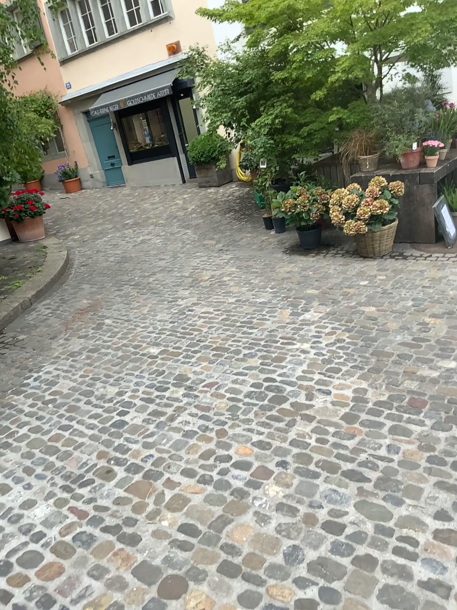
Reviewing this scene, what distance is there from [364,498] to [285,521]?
0.34 m

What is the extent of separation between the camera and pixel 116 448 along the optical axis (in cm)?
271

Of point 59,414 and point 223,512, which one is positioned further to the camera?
point 59,414

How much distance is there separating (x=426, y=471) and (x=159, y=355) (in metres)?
2.10

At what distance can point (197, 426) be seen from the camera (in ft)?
9.06

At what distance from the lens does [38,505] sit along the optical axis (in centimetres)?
239

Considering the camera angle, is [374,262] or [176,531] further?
[374,262]

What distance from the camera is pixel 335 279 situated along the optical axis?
15.1 feet

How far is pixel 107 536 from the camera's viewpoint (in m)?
2.12

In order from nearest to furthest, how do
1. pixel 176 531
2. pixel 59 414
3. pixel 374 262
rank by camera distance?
pixel 176 531 < pixel 59 414 < pixel 374 262

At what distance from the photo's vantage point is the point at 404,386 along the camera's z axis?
2.78 metres

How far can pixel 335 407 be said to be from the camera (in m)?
2.71

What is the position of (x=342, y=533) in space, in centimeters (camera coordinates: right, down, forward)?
(44, 89, 191)

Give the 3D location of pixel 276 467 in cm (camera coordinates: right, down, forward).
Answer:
(23, 78, 234)

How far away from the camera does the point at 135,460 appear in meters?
2.59

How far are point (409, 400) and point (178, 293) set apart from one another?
2.80 meters

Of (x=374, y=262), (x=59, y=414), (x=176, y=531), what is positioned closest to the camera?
(x=176, y=531)

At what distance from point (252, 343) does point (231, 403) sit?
776 millimetres

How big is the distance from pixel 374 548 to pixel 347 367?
4.51ft

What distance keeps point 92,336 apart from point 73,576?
2.56 m

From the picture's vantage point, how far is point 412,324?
11.4 feet

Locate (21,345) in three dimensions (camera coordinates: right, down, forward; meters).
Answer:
(-1.81, 0.41, 4.45)
